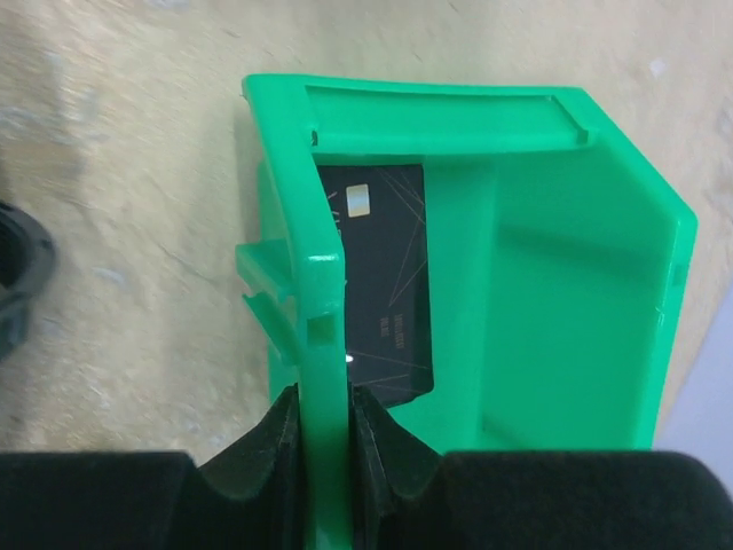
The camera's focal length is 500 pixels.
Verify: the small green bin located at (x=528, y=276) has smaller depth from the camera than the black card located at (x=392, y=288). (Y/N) N
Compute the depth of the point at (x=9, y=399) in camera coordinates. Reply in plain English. Estimated at 16.5 centimeters.
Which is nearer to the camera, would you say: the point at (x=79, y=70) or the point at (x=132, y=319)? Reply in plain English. I'd say the point at (x=79, y=70).
